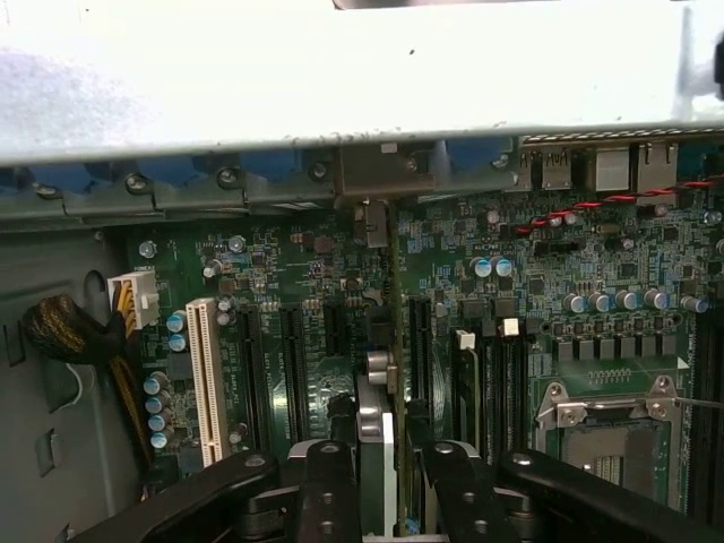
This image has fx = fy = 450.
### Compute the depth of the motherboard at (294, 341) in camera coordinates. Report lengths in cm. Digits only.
21.1

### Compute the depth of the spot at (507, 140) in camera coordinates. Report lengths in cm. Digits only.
9.9

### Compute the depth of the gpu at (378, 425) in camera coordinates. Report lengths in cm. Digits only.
14.3

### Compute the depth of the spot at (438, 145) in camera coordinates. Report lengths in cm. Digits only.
9.9

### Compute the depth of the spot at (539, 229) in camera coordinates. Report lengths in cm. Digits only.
21.1

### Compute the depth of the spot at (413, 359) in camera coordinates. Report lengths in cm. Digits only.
21.5

